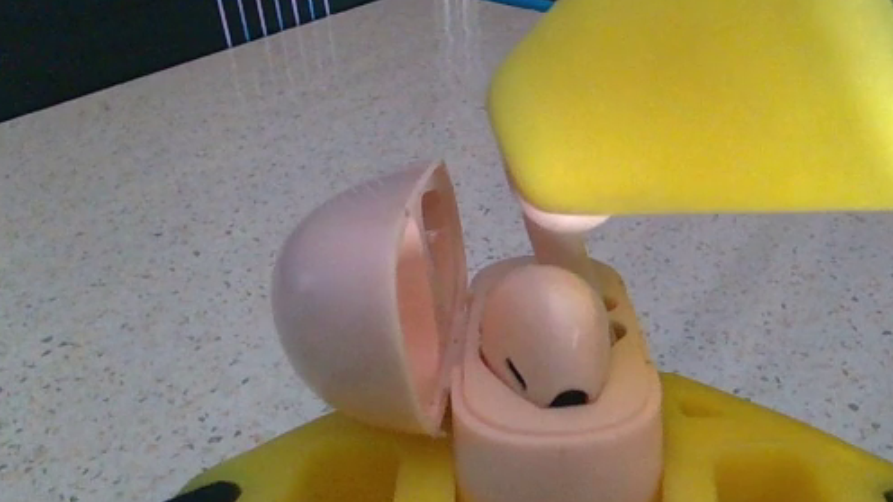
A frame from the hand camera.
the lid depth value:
0.06 metres
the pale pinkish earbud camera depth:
0.06 metres
